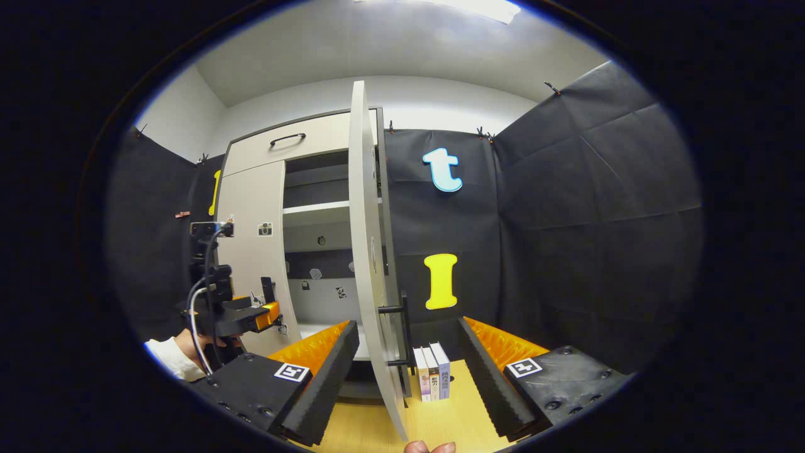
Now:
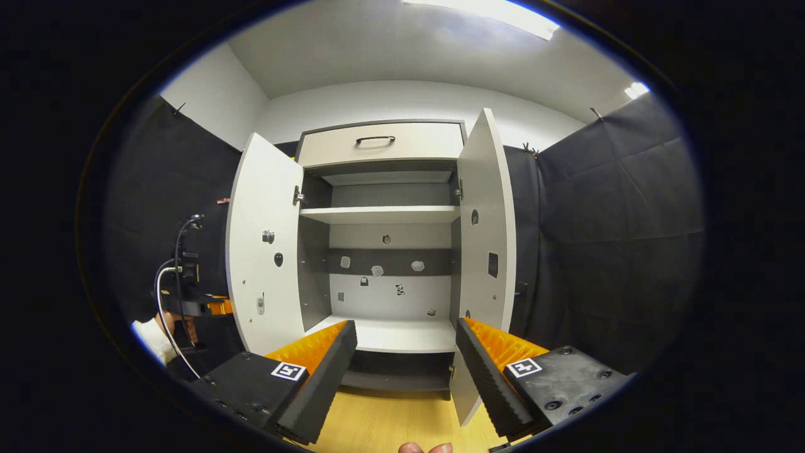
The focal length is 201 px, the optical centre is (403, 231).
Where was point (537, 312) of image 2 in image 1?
[506, 310]
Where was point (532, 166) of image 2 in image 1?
[487, 151]
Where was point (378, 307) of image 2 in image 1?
[322, 312]
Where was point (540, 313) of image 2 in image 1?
[509, 311]
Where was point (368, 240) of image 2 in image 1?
[304, 242]
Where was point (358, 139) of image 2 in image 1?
[272, 142]
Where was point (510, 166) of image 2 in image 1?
[460, 151]
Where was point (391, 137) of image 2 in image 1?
[301, 134]
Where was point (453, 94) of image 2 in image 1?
[405, 86]
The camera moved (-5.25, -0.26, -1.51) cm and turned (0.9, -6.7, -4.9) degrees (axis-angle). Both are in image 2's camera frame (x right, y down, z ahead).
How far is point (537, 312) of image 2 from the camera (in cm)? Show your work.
Same point in image 1: (506, 310)
Lens distortion: too large to triangulate
Estimated depth ≈ 29.7 cm
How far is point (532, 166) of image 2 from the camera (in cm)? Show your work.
Same point in image 1: (487, 151)
Lens distortion: too large to triangulate
Estimated depth ≈ 34.8 cm
